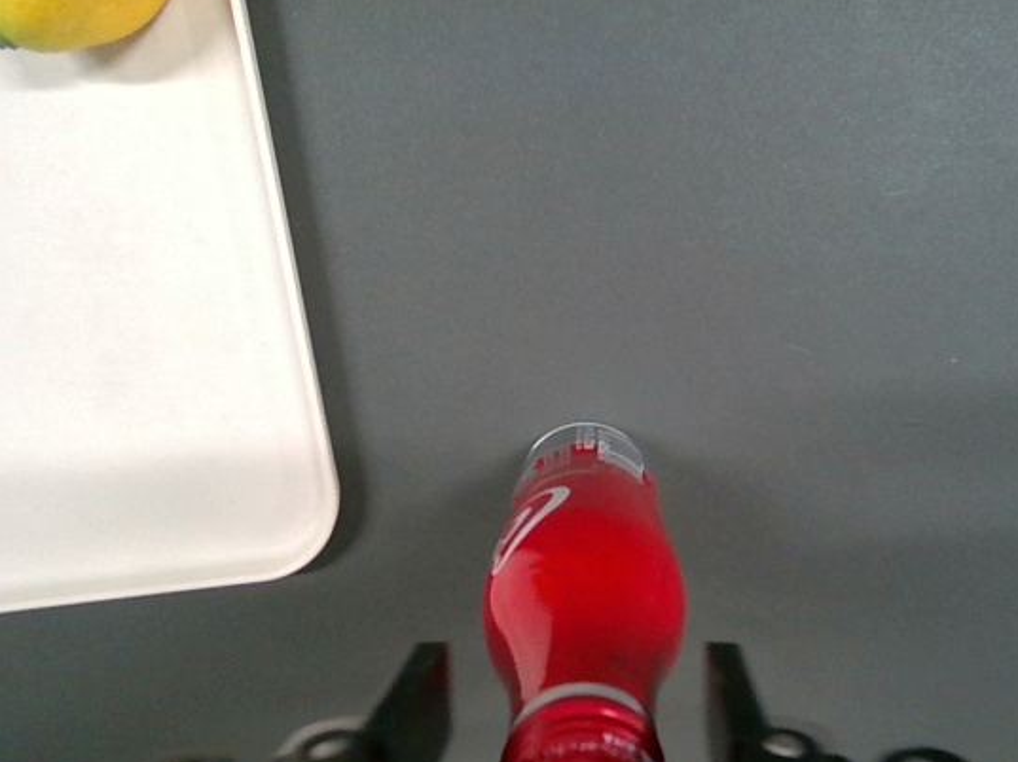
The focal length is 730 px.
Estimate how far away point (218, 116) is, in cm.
25.0
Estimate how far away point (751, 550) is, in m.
0.29
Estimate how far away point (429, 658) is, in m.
0.14
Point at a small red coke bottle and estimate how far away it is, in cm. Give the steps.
Pixel: (586, 590)
Edge pixels: (491, 652), (675, 652)
Span in pixels = 675 - 491 = 184 px
True span ≈ 3.9 cm
Depth = focal length × true span / span in pixels = 730 × 3.9 / 184 = 15.5 cm
